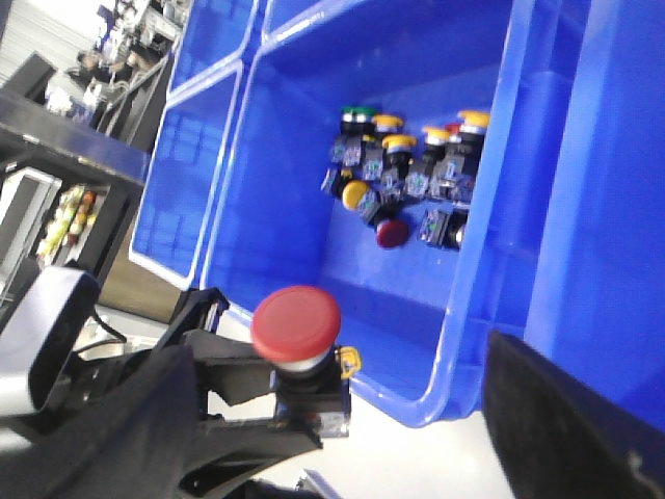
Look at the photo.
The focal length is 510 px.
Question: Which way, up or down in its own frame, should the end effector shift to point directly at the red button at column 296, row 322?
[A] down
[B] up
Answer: [A] down

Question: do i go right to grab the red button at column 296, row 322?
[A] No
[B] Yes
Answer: [A] No

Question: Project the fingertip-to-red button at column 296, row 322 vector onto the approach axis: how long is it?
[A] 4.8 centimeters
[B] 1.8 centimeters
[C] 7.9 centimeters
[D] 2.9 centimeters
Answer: [C] 7.9 centimeters

